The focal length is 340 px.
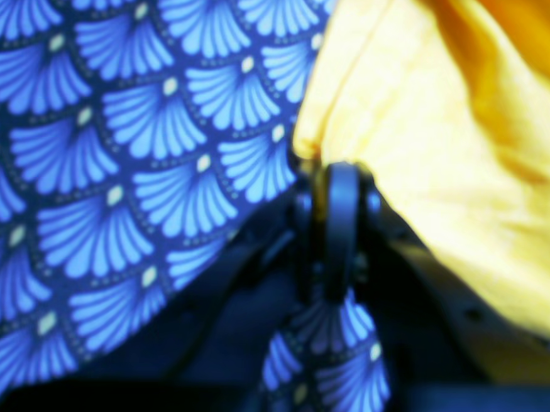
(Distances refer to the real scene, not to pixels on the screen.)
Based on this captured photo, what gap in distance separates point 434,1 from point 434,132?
55 mm

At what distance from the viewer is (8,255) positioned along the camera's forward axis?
0.124m

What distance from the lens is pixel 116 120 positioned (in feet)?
0.428

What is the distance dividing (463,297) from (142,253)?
10.4 centimetres

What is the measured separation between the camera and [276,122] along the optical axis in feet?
0.441

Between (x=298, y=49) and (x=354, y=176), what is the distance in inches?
2.67

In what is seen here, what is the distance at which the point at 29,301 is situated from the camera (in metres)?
0.121

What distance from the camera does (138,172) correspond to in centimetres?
13.0

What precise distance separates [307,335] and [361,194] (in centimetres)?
5.7

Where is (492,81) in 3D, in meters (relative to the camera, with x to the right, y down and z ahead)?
(0.084, -0.048, 0.120)

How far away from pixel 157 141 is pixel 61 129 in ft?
0.102

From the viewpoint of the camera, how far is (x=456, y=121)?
12.3 cm

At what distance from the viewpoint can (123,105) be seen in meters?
0.131

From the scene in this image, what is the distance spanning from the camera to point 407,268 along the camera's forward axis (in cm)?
7.3

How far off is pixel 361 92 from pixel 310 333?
9.0 centimetres

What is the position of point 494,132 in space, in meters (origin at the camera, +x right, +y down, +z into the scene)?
(0.084, -0.028, 0.120)

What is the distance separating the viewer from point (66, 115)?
0.130 meters

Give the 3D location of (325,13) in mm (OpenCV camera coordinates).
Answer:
(21, -78, 137)
